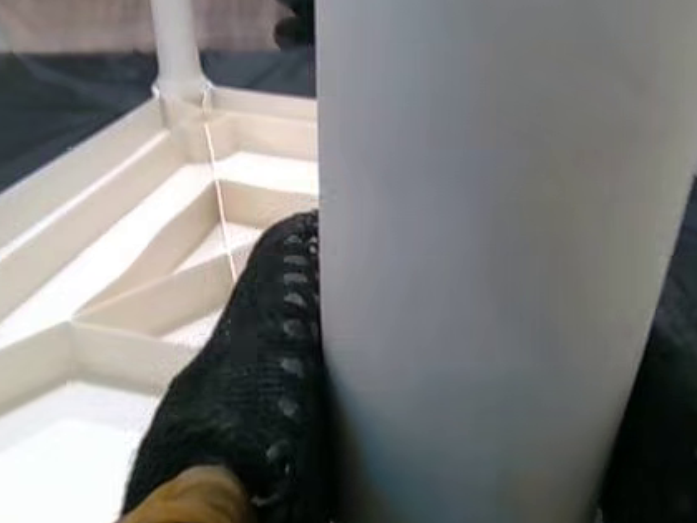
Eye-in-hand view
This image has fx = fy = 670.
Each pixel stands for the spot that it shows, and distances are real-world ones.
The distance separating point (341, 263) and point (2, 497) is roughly 26.0 centimeters.
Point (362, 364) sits 6.2 centimeters from the camera.
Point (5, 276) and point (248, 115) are 22.6 centimeters apart.
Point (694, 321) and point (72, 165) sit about 44.5 centimeters from each other.
